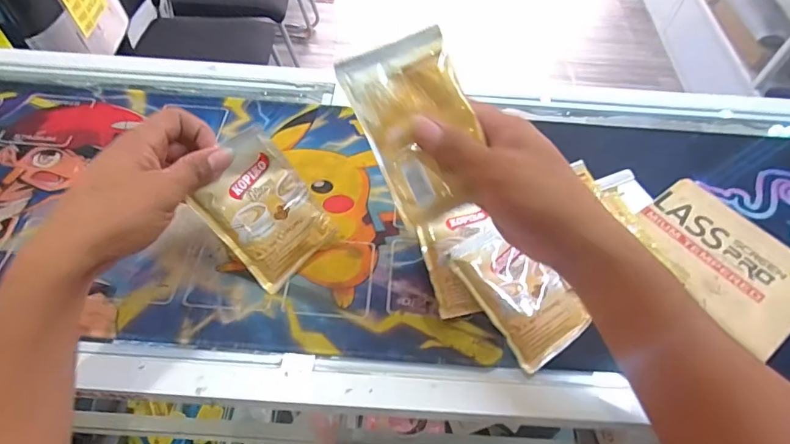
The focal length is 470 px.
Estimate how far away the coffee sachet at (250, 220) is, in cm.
39.9
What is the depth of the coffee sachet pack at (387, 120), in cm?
32.7
